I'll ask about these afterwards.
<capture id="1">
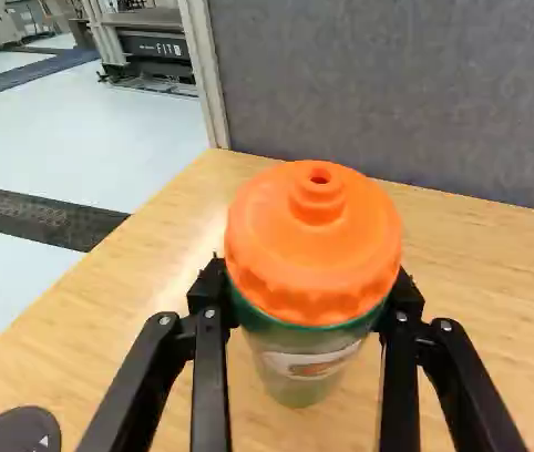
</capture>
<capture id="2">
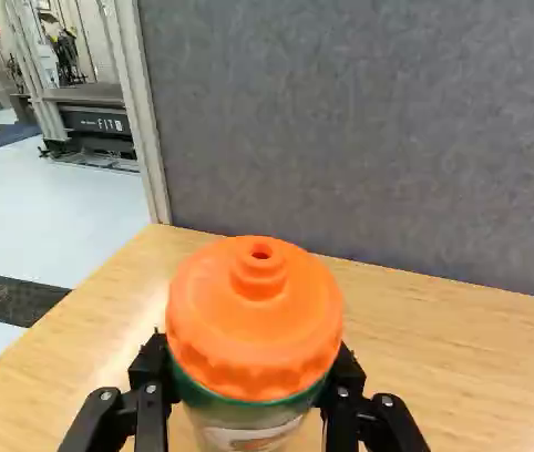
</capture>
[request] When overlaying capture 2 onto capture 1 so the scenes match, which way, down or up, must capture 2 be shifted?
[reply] Up.
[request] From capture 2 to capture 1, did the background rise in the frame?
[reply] Yes.
